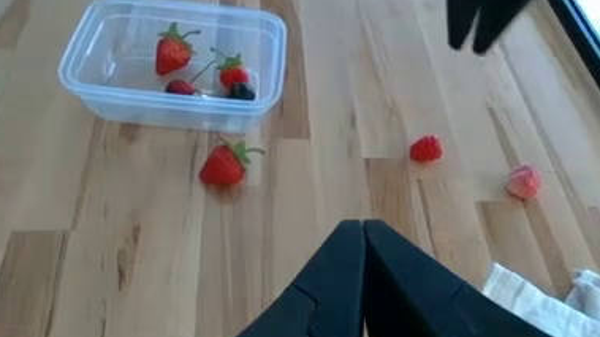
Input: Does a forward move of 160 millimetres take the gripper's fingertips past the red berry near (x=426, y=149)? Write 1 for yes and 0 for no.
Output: 0
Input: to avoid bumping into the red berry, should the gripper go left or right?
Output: Left.
